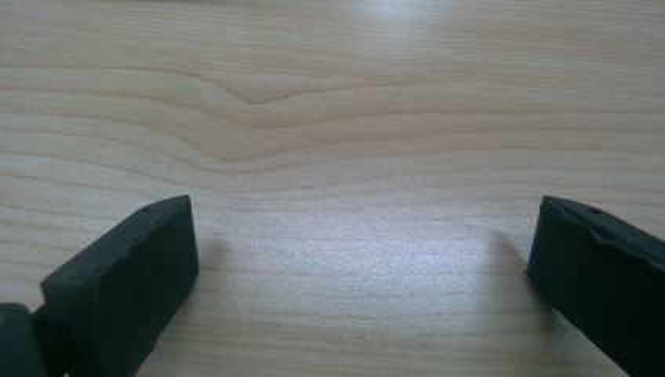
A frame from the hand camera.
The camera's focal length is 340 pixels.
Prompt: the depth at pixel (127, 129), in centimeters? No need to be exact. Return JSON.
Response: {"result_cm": 12}

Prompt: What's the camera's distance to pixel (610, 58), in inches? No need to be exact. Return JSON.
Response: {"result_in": 5}

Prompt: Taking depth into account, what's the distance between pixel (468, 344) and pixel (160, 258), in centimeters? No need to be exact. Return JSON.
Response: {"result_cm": 8}

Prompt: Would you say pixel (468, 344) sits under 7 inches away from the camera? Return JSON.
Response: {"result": true}

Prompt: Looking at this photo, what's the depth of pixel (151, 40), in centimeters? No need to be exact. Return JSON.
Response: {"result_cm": 14}

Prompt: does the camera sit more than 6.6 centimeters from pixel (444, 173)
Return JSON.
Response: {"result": true}

